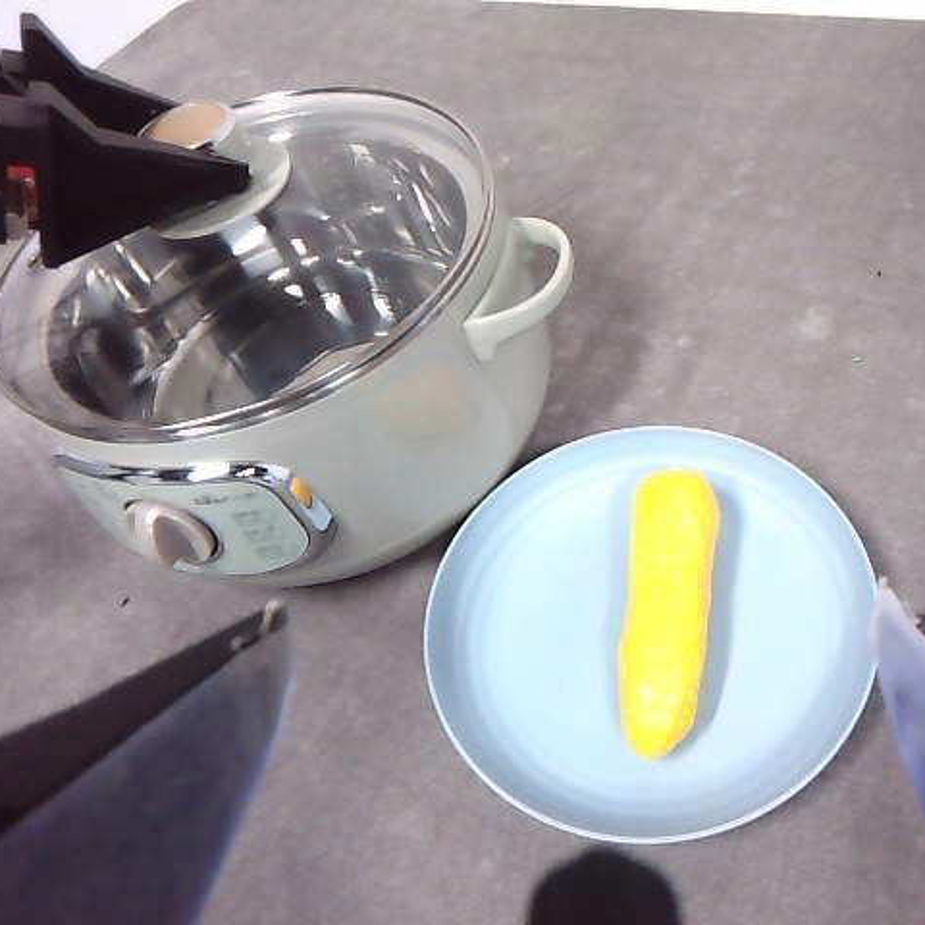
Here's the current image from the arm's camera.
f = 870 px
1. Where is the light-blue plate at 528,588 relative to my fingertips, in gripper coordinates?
Left: 2.9 cm, down: 13.6 cm, forward: 25.2 cm.
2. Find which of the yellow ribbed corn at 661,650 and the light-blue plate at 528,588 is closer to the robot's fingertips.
The yellow ribbed corn.
